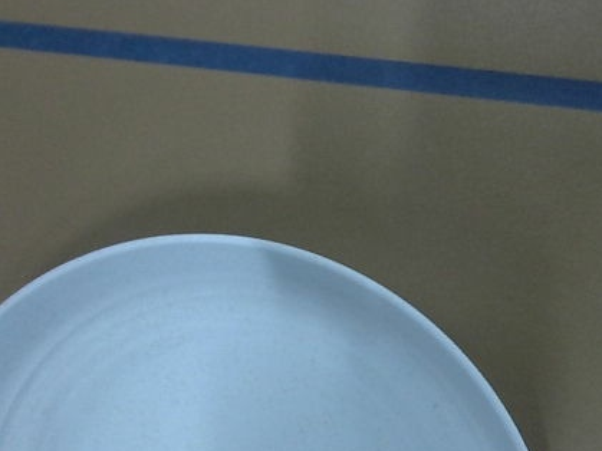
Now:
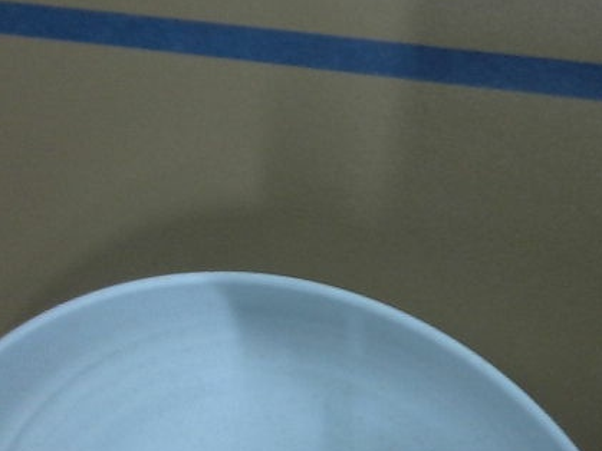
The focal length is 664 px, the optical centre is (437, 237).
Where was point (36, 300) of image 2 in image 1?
[43, 271]
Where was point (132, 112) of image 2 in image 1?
[126, 113]
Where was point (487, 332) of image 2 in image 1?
[418, 292]
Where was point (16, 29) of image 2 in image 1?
[29, 45]
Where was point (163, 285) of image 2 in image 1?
[149, 249]
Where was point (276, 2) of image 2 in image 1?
[244, 22]
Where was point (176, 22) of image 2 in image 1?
[162, 39]
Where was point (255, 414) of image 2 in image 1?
[225, 361]
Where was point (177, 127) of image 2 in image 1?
[162, 125]
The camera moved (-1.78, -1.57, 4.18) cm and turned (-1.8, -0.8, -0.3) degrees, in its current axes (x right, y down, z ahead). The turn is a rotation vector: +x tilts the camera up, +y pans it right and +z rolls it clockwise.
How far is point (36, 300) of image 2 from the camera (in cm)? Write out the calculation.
In image 1: (43, 271)
Lens distortion: small
Corrected for the turn = (43, 271) rotated by (1.8, 0.8, 0.3) degrees = (56, 248)
Shift in y = 248 − 300 = -52 px
Pixels from centre = 248 − 237 = 11 px
Depth = (focal length × move down − pixels from centre × move ahead) / shift = (664 × (-1.57) − 11 × 4.18) / (-52) = (-1042.48 − 45.98) / (-52) = -1088.46 / (-52) = 20.9 cm
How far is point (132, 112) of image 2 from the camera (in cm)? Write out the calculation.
In image 1: (126, 113)
Lens distortion: small
Corrected for the turn = (126, 113) rotated by (1.8, 0.8, 0.3) degrees = (136, 91)
Shift in y = 91 − 112 = -21 px
Pixels from centre = 91 − 237 = -146 px
Depth = (focal length × move down − pixels from centre × move ahead) / shift = (664 × (-1.57) − (-146) × 4.18) / (-21) = (-1042.48 − (-610.28)) / (-21) = -432.2 / (-21) = 20.6 cm
